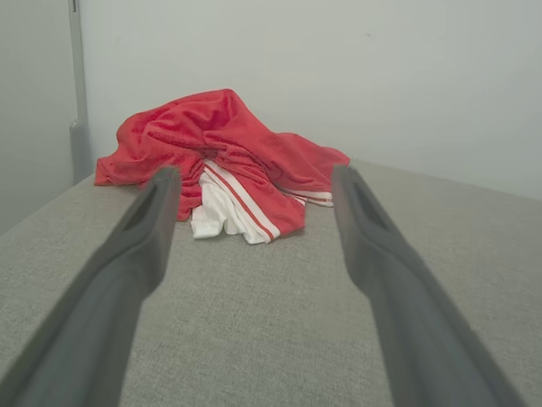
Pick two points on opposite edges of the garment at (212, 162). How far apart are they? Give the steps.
True size ≈ 21.4 cm
Endpoints: (128, 118), (304, 211)
Size in the image = sqrt((304 - 128)^2 + (211 - 118)^2) = 199 px
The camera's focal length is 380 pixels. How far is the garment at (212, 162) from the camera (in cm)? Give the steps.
Distance = focal length * true size / size in the image = 380 * 21.4 / 199 = 40.9 cm
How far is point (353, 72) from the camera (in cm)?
68.9
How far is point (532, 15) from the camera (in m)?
0.582
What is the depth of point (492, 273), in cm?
33.3
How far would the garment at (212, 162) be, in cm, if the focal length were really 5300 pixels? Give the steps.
Distance = focal length * true size / size in the image = 5300 * 21.4 / 199 = 569.9 cm
